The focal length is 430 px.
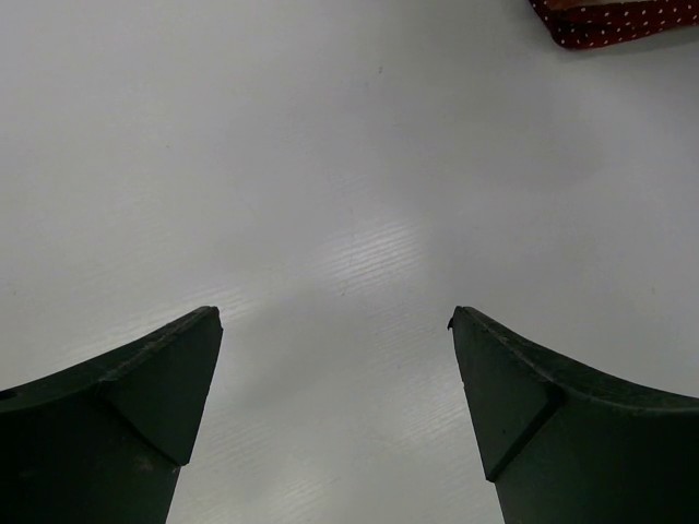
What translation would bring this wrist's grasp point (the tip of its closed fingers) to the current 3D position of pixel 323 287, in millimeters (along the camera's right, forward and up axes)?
(-17, 174, 3)

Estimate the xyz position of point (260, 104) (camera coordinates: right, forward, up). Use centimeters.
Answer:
(-7.4, 33.4, 13.1)

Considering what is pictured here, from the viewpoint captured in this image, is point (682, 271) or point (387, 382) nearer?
point (387, 382)

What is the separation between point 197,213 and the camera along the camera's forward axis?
315mm

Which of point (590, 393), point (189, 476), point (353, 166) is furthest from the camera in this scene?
point (353, 166)

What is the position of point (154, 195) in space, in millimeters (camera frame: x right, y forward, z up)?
(-147, 311, 55)

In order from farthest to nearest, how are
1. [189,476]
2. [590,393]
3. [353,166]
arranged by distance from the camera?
1. [353,166]
2. [189,476]
3. [590,393]

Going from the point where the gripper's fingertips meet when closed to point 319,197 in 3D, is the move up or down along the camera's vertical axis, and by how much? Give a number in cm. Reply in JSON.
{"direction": "up", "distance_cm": 7.3}

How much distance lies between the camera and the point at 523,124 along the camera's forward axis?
0.372 metres

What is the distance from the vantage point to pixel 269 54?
0.340 m

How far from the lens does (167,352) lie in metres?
0.106

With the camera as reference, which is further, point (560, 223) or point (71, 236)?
point (560, 223)

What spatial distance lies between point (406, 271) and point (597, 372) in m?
0.254

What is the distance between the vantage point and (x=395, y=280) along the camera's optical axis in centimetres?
33.4

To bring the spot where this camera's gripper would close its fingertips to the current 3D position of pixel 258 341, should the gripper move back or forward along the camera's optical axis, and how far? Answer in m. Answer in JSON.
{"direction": "forward", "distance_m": 0.161}

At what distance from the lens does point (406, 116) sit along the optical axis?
35.4cm

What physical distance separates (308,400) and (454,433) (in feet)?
0.383

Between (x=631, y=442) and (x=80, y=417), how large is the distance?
0.281 feet

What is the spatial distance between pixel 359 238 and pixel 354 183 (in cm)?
4.4

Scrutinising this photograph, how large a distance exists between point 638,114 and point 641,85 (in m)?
0.030

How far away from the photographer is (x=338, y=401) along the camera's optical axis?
1.034ft

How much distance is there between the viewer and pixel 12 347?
28.3 cm

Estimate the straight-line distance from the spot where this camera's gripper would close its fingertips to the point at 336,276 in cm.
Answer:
17.8

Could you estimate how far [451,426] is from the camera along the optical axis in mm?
327

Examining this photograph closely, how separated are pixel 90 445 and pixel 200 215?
0.259 meters

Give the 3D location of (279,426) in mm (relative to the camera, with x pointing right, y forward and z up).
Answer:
(-54, 306, -113)

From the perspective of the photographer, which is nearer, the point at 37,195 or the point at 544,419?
the point at 544,419
